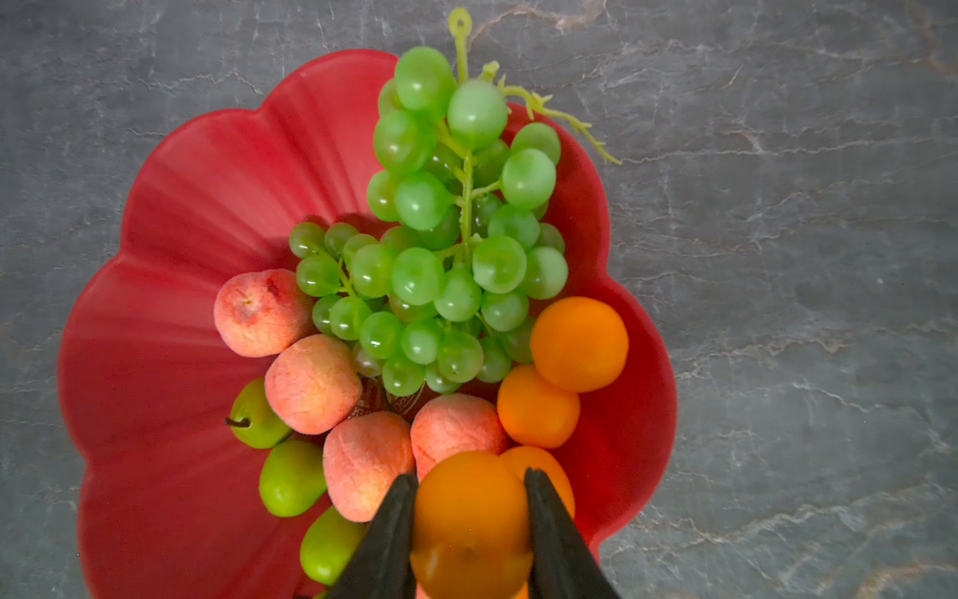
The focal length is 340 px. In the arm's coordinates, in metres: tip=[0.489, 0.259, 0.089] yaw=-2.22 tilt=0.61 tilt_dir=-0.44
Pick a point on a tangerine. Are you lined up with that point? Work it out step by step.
Tangerine: pixel (469, 511)
Spot straight below the gripper: (471, 490)
Error right in the image ≈ 0.002 m
Error up in the image ≈ 0.003 m
Image right, in the arm's axes = (cos(yaw), sin(yaw)) = (cos(-2.22), sin(-2.22)) = (-0.605, -0.797)
Image up, in the arm's axes = (-sin(yaw), cos(yaw)) = (0.797, -0.605)
Move = error right · image right + error up · image up = 0.002 · (-0.605, -0.797) + 0.003 · (0.797, -0.605) = (0.001, -0.003) m
New position = tip + move = (0.489, 0.259) + (0.001, -0.003) = (0.490, 0.256) m
Distance to move = √(0.001² + (-0.003)²) = 0.003 m
Lined up (within 0.02 m)? 0.003 < 0.02, so yes
